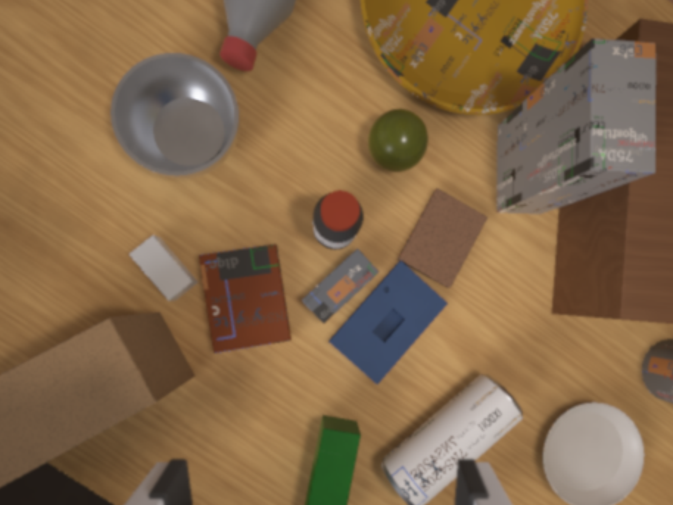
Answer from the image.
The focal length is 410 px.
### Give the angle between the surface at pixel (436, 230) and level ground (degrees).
0°

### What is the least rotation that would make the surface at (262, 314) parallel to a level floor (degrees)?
0°

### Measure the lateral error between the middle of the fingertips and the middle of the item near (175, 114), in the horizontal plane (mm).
248 mm

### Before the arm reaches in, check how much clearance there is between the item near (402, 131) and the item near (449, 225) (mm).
32 mm

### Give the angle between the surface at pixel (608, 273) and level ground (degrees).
90°

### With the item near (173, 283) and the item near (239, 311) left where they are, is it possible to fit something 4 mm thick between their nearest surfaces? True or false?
True

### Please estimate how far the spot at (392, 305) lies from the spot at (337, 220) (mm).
121 mm

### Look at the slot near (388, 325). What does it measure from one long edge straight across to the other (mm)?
17 mm

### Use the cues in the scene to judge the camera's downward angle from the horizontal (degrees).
83°

